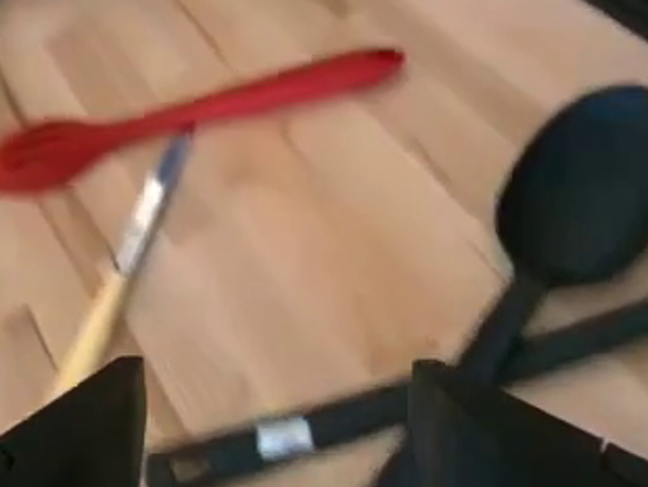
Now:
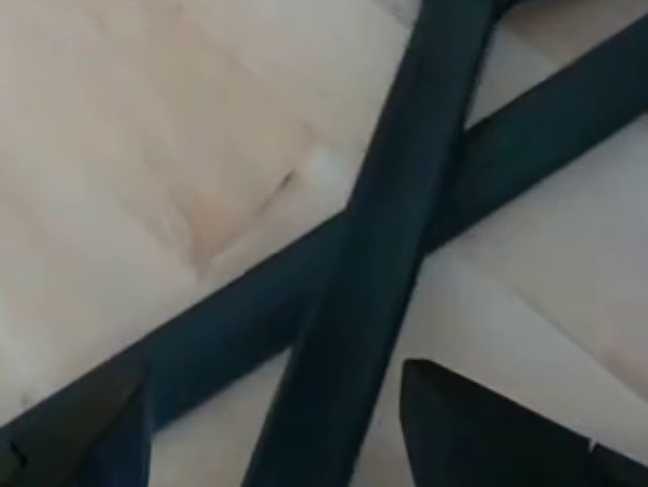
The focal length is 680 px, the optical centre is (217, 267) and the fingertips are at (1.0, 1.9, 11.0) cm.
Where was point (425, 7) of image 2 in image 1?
[514, 276]
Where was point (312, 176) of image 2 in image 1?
[444, 345]
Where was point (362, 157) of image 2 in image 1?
[468, 343]
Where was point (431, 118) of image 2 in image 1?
[504, 326]
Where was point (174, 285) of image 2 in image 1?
[357, 375]
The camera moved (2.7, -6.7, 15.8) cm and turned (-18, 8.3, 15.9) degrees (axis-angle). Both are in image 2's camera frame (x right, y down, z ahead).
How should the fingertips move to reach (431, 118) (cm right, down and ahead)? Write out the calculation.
Match in image 1: (504, 326)
Lens distortion: small
With the camera's turn undone = (504, 326) rotated by (18, -8.3, -15.9) degrees = (379, 46)
Parallax in y = 46 - 118 = -72 px
Pixels from centre = 46 - 267 = -221 px
Depth = (focal length * move down - pixels from centre * move ahead) / parallax = (680 * (-6.7) - (-221) * 15.8) / (-72) = (-4556 - (-3491.8)) / (-72) = -1064.2 / (-72) = 14.8 cm
Right of the camera = (x - centre x) * depth / focal length = (431 - 217) * 14.8 / 680 = 4.7 cm
Down from the camera = (y - centre y) * depth / focal length = (118 - 267) * 14.8 / 680 = -3.2 cm
Offset = (right, down, depth) - fingertips = (4.7, -3.2, 14.8) - (1.0, 1.9, 11.0) = (3.7, -5.1, 3.8) cm
Is that point where the fingertips would close? no
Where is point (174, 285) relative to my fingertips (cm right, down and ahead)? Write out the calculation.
Match in image 1: (357, 375)
Lens distortion: small
With the camera's turn undone = (357, 375) rotated by (18, -8.3, -15.9) degrees = (252, 133)
Parallax in y = 133 - 285 = -152 px
Pixels from centre = 133 - 267 = -134 px
Depth = (focal length * move down - pixels from centre * move ahead) / parallax = (680 * (-6.7) - (-134) * 15.8) / (-152) = (-4556 - (-2117.2)) / (-152) = -2438.8 / (-152) = 16.0 cm
Right of the camera = (x - centre x) * depth / focal length = (174 - 217) * 16.0 / 680 = -1.0 cm
Down from the camera = (y - centre y) * depth / focal length = (285 - 267) * 16.0 / 680 = 0.4 cm
Offset = (right, down, depth) - fingertips = (-1.0, 0.4, 16.0) - (1.0, 1.9, 11.0) = (-2.0, -1.5, 5.0) cm
Is that point where the fingertips would close? no
